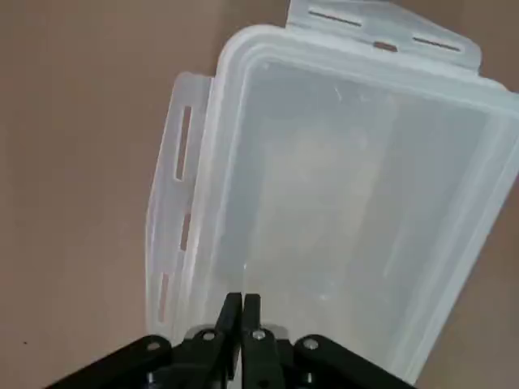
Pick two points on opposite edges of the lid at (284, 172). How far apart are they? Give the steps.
True span ~ 28.4 cm
Edge pixels: (161, 151), (498, 210)
Span in pixels = sqrt((498 - 161)**2 + (210 - 151)**2) = 342 px
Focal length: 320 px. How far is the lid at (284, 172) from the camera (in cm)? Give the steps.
Depth = focal length * true span / span in pixels = 320 * 28.4 / 342 = 26.6 cm
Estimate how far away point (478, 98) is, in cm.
15.1
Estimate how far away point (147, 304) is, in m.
0.319
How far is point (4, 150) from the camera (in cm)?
26.1
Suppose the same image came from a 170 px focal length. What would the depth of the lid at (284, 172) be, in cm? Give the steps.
Depth = focal length * true span / span in pixels = 170 * 28.4 / 342 = 14.1 cm
